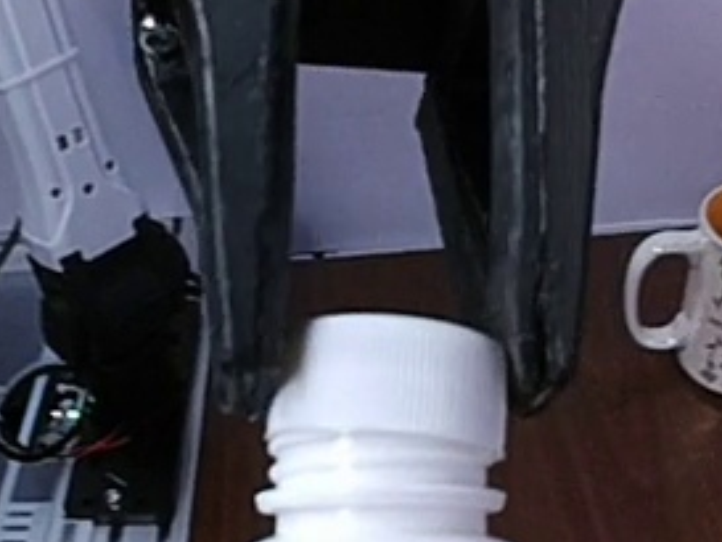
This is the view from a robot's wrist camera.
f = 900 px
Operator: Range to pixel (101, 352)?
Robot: Measured from the camera, pixel (101, 352) is 50.1 centimeters away.
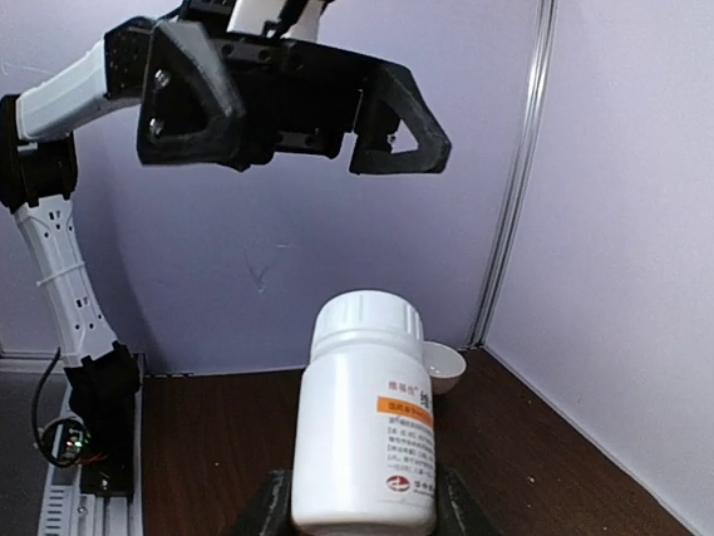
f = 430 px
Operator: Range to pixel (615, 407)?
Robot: Measured from the camera, pixel (615, 407) is 62.7 centimeters away.
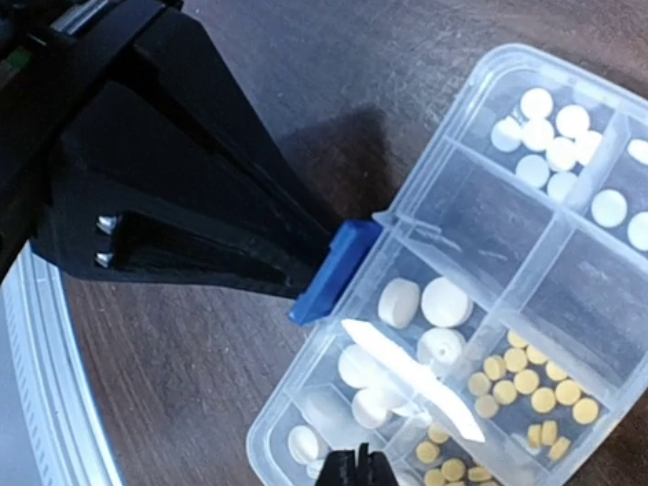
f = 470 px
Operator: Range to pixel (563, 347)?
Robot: Measured from the camera, pixel (563, 347) is 8.8 centimeters away.
